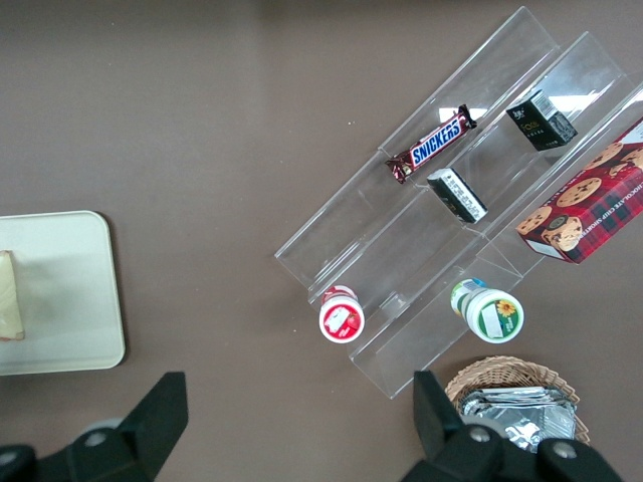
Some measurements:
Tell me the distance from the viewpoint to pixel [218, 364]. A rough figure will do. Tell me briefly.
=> Pixel [218, 364] is at a depth of 631 millimeters.
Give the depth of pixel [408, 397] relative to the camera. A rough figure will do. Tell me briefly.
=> The depth of pixel [408, 397] is 658 millimeters.
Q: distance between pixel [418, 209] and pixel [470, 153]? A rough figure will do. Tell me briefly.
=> The 3D distance between pixel [418, 209] and pixel [470, 153] comes to 110 millimeters.
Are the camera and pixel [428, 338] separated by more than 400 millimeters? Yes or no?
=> Yes
